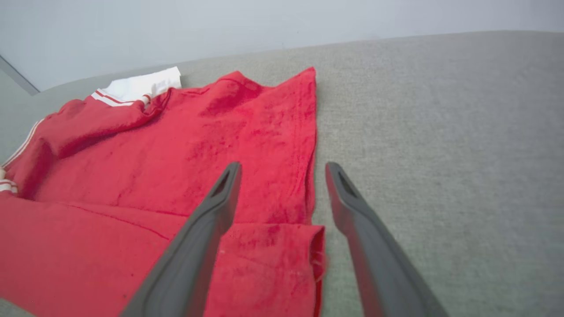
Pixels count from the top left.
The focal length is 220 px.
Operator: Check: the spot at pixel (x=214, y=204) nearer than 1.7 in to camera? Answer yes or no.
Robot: no
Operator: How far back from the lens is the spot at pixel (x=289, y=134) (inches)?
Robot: 7.4 in
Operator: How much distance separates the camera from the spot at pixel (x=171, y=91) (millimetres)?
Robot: 264 mm
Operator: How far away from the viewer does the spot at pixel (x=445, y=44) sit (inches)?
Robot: 10.2 in
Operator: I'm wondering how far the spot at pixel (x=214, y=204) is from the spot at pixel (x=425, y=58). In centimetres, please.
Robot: 28.3 cm
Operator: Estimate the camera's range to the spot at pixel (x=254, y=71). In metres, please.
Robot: 0.295 m
